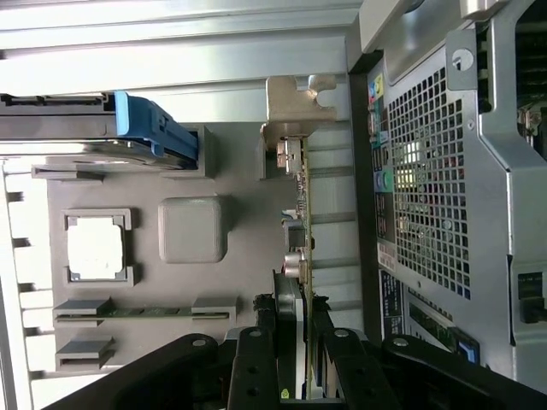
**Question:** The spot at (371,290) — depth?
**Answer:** 28.2 cm

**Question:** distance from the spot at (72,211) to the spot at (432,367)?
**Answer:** 27.7 cm

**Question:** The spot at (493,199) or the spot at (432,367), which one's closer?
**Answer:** the spot at (432,367)

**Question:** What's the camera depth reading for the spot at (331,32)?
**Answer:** 28.3 cm

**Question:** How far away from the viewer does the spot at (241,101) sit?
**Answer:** 28.7 cm

